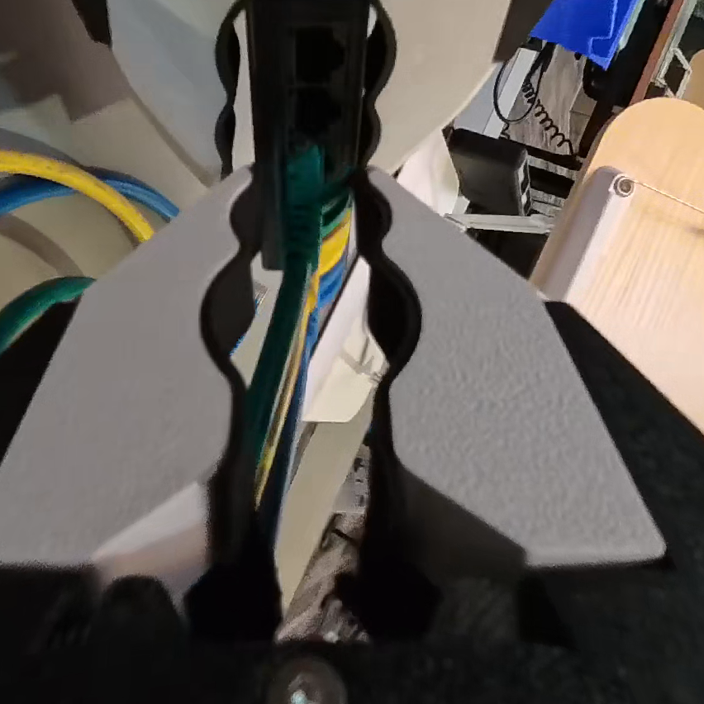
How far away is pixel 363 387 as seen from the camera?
0.58m

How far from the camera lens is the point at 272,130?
0.14 meters

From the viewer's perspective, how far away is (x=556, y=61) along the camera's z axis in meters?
3.52

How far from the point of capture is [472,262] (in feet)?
0.34

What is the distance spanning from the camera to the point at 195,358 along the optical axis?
3.38 inches

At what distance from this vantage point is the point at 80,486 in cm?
7.1

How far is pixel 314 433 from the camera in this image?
51.9cm

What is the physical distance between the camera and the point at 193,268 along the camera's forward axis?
100 mm

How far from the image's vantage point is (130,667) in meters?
0.06
